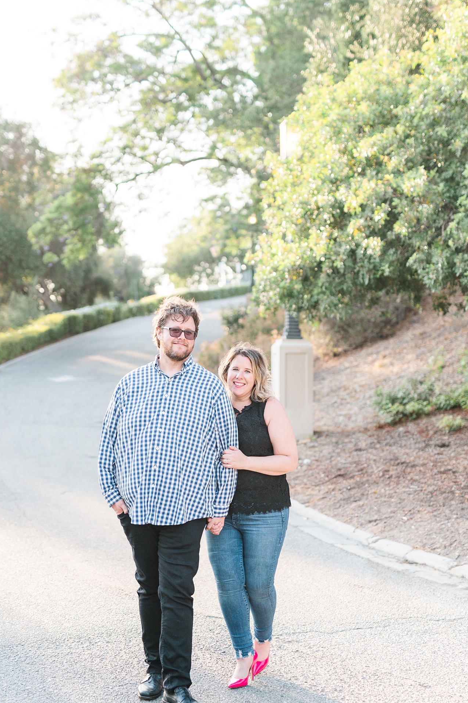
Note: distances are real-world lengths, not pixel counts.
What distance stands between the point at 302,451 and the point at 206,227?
1738cm

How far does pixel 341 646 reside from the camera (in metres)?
3.99

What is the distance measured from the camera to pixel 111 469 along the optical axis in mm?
3499

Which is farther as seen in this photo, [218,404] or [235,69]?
[235,69]

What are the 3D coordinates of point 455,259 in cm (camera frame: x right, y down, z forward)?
(213, -88, 691)

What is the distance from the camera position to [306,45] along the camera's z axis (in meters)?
11.5

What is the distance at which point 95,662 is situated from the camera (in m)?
3.78

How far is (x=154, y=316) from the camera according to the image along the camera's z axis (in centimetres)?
366

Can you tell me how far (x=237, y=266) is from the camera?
6372 centimetres

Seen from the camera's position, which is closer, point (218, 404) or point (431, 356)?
point (218, 404)

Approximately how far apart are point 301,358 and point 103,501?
12.9ft

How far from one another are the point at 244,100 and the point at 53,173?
10.0m

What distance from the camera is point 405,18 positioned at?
9.01 meters

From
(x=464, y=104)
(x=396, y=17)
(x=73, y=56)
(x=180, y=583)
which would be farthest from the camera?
(x=73, y=56)

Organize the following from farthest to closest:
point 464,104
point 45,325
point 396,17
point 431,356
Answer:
point 45,325
point 431,356
point 396,17
point 464,104

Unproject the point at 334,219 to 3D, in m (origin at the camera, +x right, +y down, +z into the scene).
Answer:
(1.08, -1.43, 7.76)

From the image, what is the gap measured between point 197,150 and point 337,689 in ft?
60.6

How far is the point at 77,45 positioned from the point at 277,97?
660 cm

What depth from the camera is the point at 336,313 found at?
8.60 metres

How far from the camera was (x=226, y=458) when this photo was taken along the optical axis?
337 cm

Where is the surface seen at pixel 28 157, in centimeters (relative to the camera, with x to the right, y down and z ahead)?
(-889, -841, 3102)

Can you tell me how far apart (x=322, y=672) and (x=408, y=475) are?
4328 mm

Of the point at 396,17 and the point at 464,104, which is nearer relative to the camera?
the point at 464,104
